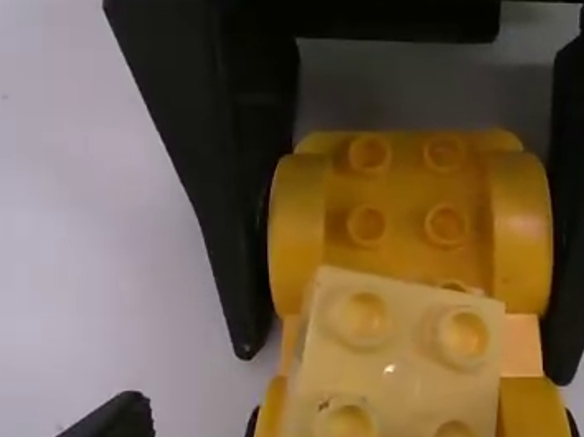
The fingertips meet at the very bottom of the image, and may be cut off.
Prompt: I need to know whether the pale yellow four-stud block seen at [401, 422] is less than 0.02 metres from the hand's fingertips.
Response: yes

